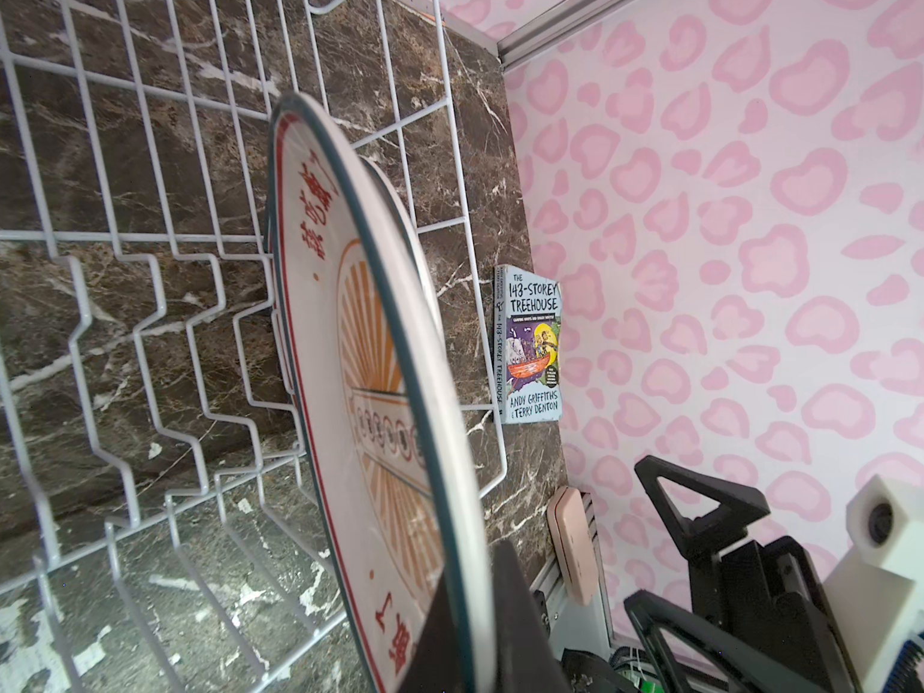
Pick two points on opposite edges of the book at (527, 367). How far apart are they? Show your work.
Physical size ≈ 19.6 cm
Endpoints: (527, 271), (527, 421)
Size in pixels = 421 − 271 = 150 px
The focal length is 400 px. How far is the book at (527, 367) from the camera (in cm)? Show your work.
Distance = focal length × physical size / size in pixels = 400 × 19.6 / 150 = 52.3 cm
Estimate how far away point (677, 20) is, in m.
0.531
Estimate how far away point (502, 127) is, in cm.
59.2
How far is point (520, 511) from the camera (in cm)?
55.9
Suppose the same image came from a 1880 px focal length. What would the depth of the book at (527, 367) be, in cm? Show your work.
Distance = focal length × physical size / size in pixels = 1880 × 19.6 / 150 = 245.7 cm
